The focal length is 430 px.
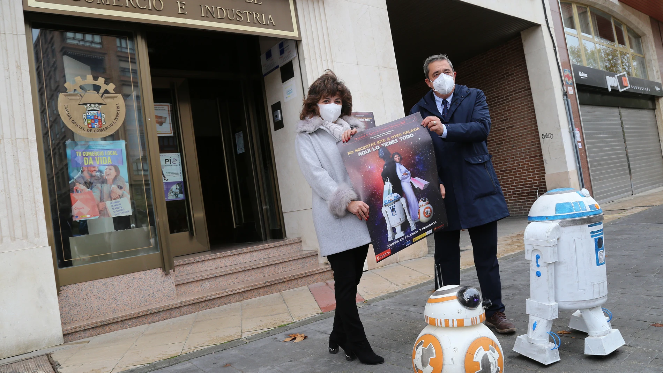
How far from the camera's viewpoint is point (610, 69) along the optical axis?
42.3 feet

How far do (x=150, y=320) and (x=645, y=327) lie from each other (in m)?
4.23

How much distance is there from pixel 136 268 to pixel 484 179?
3702 mm

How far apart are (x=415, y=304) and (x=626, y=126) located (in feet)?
41.3

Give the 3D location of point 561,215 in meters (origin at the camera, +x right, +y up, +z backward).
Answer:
(1.24, -0.16, -2.31)

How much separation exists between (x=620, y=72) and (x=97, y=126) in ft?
48.1

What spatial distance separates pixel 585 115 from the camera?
36.7ft

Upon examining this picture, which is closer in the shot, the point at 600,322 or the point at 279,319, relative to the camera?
the point at 600,322

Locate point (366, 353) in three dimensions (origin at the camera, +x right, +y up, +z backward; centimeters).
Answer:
(22, -104, -266)

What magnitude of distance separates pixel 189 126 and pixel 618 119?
482 inches

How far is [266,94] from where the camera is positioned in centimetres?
671

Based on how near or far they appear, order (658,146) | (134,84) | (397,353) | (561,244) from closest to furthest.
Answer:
(561,244) < (397,353) < (134,84) < (658,146)

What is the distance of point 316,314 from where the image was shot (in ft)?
13.2

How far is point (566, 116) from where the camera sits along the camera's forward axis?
397 inches

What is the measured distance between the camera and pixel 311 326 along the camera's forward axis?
3.69 meters

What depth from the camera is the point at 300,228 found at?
20.4 ft

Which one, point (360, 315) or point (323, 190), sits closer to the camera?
point (323, 190)

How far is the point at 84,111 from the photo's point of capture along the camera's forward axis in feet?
15.0

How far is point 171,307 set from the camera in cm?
450

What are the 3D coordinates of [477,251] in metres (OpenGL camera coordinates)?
(1.03, -0.46, -3.03)

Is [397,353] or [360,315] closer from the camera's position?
[397,353]

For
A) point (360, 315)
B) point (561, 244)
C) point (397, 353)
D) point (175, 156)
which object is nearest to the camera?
point (561, 244)

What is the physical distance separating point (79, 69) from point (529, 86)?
959 centimetres
